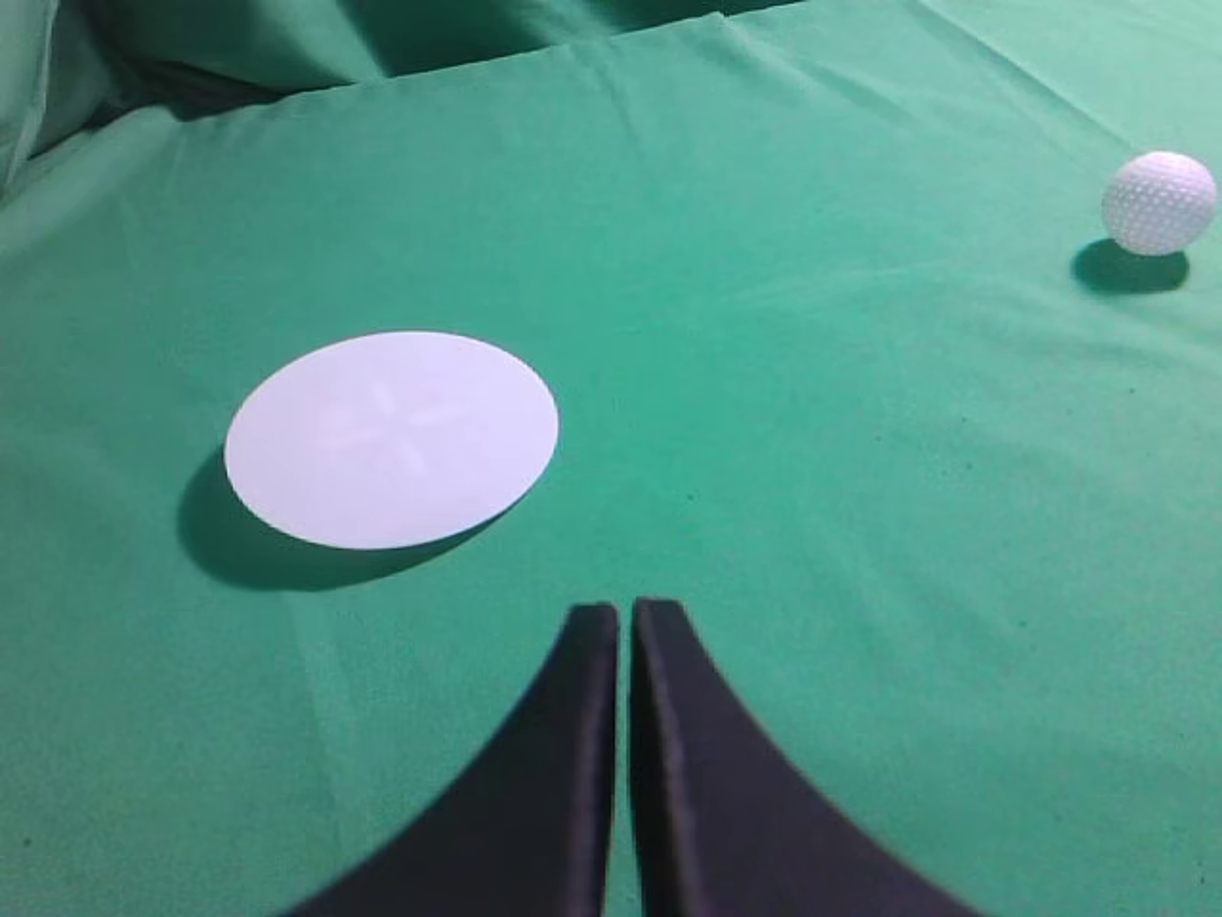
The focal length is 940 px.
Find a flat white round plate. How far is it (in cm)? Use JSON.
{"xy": [390, 438], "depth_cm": 34.1}
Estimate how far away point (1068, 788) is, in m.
0.224
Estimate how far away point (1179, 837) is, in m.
0.213
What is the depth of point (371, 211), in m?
0.501
